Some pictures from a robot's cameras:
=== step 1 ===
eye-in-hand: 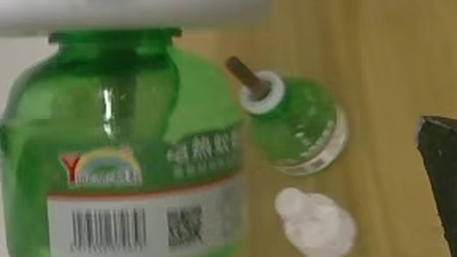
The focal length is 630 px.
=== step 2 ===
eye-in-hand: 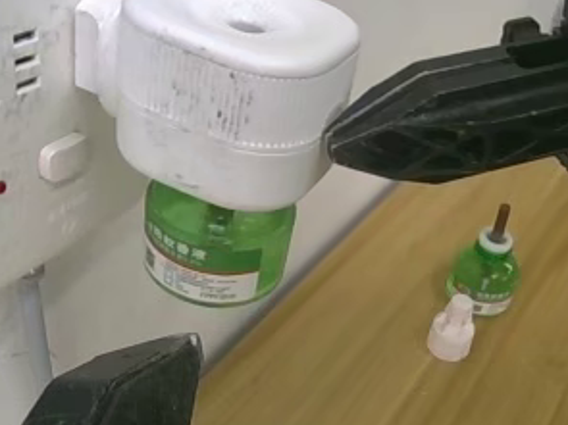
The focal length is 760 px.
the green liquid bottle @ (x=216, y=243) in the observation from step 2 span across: 4.1cm.
